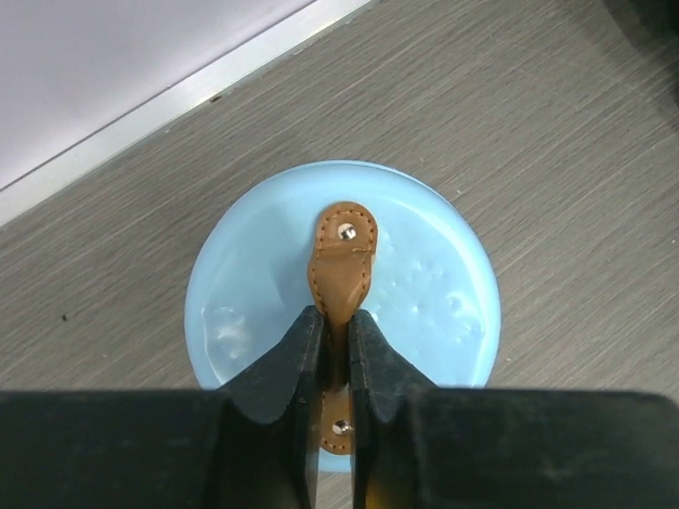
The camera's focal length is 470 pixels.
**Question:** How far is point column 422, row 31 from where the picture was taken?
A) 13.4 in
B) 28.7 in
**Answer:** A)

**Question:** Given 4 in, is point column 39, row 108 nearer the camera than that?
A) No
B) Yes
**Answer:** A)

**Question:** Which of point column 453, row 64 or point column 40, row 461 is the shorter distance from the camera?
A) point column 453, row 64
B) point column 40, row 461
**Answer:** B)

